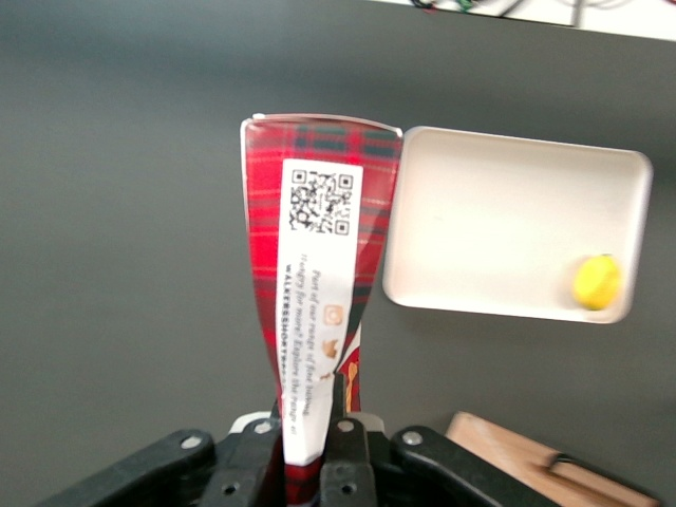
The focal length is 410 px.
Of the spot at <324, 231> and the spot at <592, 317>, nearest the camera position is the spot at <324, 231>.
The z-distance from the camera to the spot at <87, 376> is 627 mm.
From where the picture was taken, the spot at <554, 239> is about 632 mm away.
The distance between the lens and the spot at <256, 329> is 630 mm.
In camera coordinates, the spot at <133, 228> has a depth of 607 mm.
Seen from the camera, the spot at <135, 105> lies at a depth of 589 mm.
